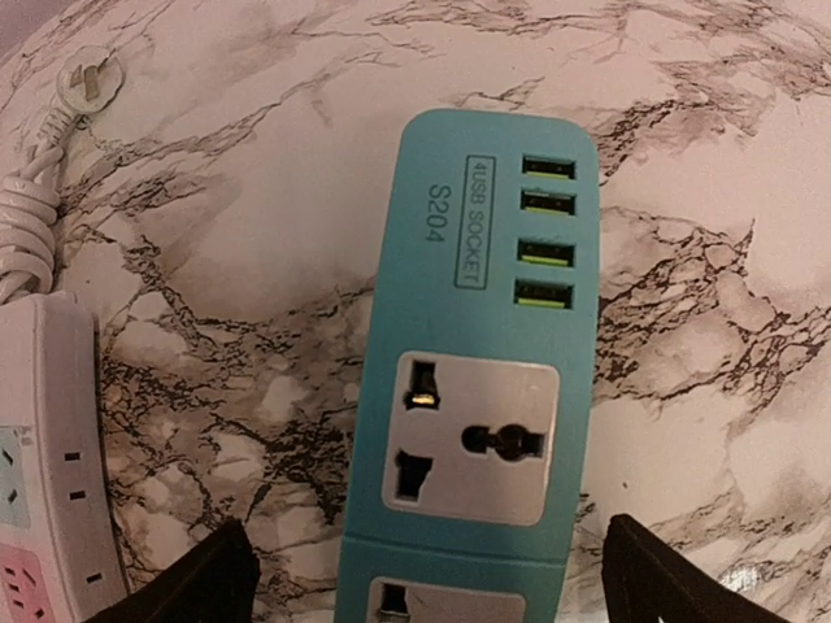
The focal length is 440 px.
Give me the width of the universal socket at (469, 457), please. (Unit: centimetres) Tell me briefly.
The universal socket at (469, 457) has a width of 3.4 cm.
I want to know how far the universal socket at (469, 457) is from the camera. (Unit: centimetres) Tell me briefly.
The estimated depth of the universal socket at (469, 457) from the camera is 8.6 cm.
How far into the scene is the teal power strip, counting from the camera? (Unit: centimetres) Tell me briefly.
The teal power strip is at a depth of 8.9 cm.
